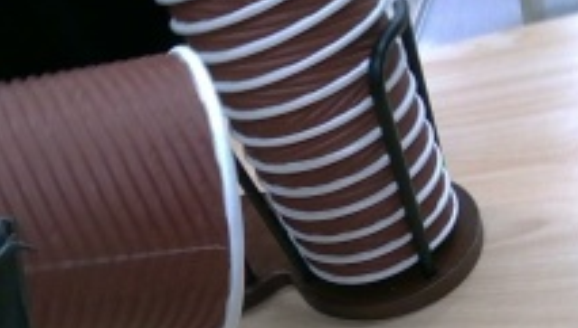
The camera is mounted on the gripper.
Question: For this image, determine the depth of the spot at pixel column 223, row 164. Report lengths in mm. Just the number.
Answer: 136

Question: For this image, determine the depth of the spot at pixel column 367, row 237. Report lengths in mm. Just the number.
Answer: 271

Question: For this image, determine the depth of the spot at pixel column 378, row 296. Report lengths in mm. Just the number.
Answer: 284

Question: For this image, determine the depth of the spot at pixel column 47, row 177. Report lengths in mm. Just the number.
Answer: 127

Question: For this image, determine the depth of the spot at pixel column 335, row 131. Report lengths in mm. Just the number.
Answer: 245

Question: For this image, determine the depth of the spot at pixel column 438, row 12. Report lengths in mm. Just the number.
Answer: 2339

